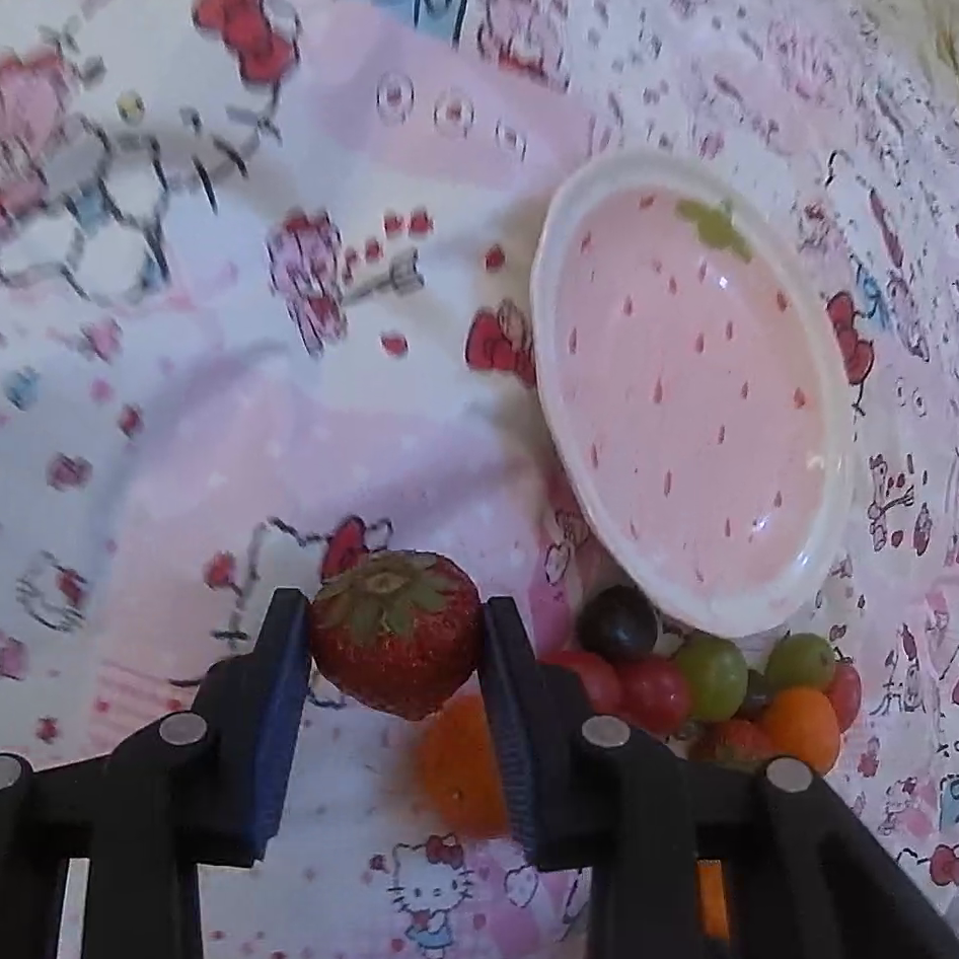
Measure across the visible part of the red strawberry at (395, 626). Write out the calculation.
True span ~ 3.2 cm
Opposite edges: (395, 550), (395, 716)
Span in pixels = 716 - 550 = 166 px
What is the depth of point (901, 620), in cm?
25.4
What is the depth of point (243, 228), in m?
0.18
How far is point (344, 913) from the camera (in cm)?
13.3
